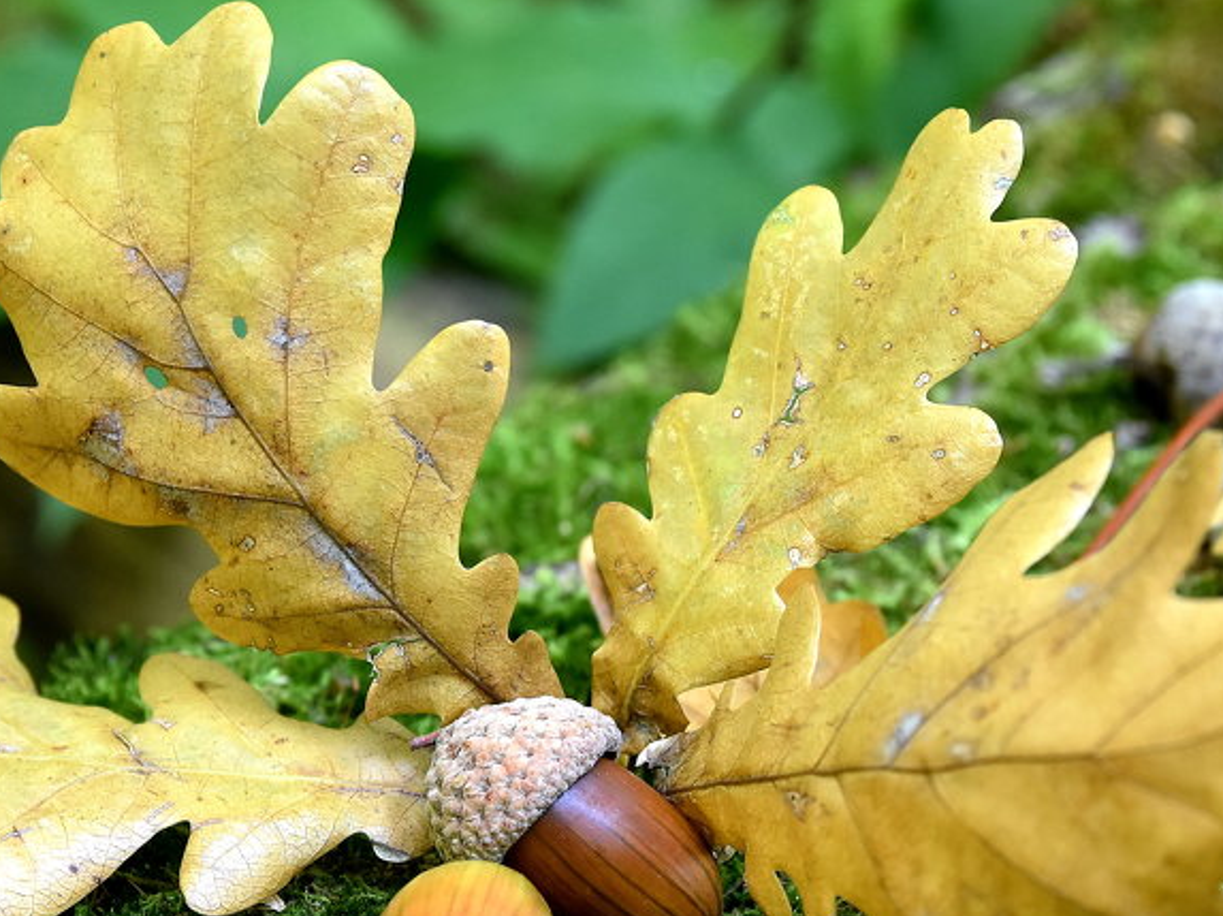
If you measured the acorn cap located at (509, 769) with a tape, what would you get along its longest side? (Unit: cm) I'd put the acorn cap located at (509, 769) at 1.6cm.
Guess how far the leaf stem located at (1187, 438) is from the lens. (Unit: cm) Somewhere near 21.4cm.
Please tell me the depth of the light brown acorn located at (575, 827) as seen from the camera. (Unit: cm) Roughly 17.6cm from the viewpoint.
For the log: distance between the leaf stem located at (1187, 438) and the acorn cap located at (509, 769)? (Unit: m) It comes to 0.080m.
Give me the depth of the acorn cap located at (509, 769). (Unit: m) I'd estimate 0.177m.
